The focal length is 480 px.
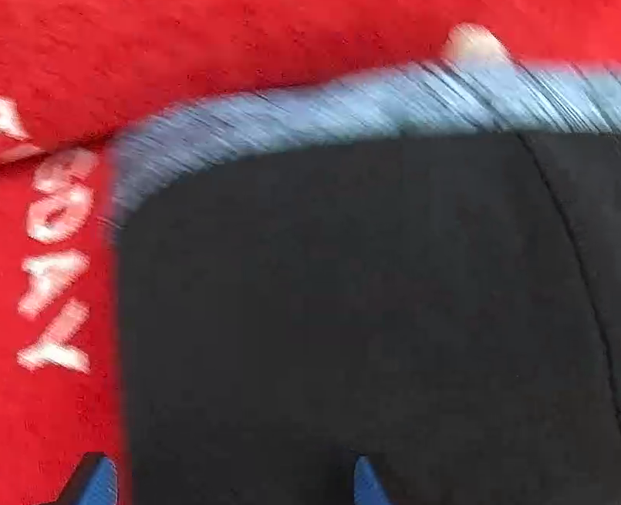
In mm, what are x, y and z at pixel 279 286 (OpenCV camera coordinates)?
(-10, 11, 148)

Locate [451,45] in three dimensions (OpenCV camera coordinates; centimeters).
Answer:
(8.2, -11.8, 24.3)

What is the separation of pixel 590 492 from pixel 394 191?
4.58 inches

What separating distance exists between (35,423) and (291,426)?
12.7 centimetres

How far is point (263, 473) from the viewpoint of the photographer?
0.122 meters

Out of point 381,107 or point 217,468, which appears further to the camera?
point 381,107

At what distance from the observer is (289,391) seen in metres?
0.133

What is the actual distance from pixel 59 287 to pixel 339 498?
167 millimetres

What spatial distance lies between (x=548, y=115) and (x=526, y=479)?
0.142 meters

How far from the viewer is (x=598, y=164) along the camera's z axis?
172 mm

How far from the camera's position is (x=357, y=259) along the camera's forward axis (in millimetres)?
151

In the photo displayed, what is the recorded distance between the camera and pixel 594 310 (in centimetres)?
14.2

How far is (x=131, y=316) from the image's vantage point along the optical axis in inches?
5.88

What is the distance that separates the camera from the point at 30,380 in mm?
184

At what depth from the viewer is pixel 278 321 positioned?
0.143 meters

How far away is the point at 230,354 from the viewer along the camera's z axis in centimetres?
13.9

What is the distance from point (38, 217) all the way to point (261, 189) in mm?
146

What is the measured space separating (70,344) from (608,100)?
11.00 inches

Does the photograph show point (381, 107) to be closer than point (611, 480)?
No

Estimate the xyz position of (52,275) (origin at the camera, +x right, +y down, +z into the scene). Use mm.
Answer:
(-127, 8, 211)
